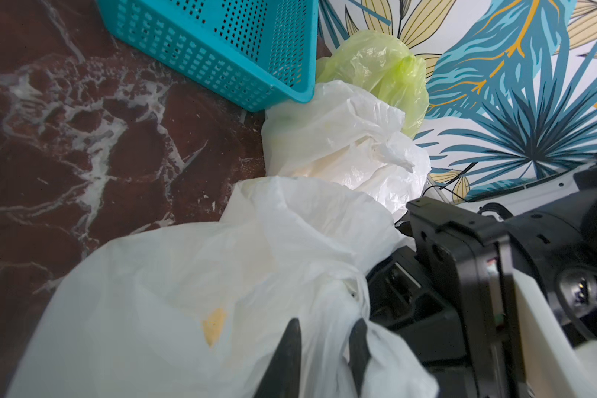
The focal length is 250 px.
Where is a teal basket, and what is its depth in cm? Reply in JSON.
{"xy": [223, 21], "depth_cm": 41.7}
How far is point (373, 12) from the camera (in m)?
0.590
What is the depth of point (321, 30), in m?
0.656
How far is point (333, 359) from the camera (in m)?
0.085
